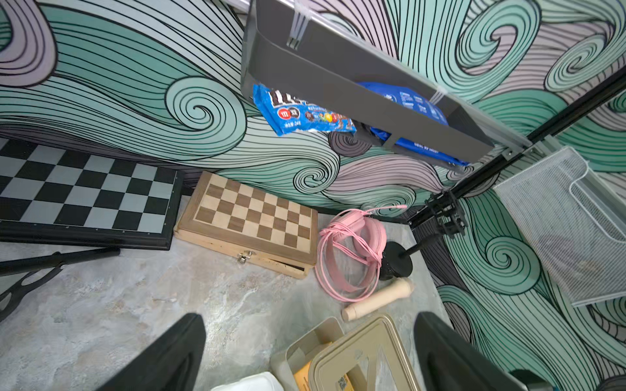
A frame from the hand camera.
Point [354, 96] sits 24 cm from the camera.
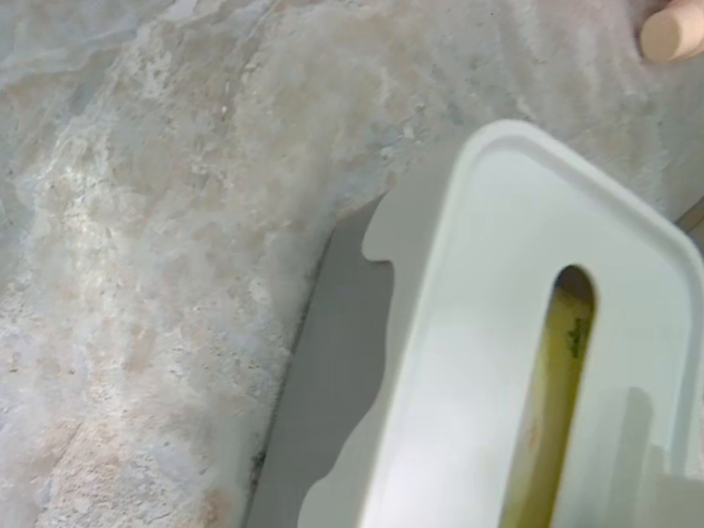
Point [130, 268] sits 22 cm from the camera.
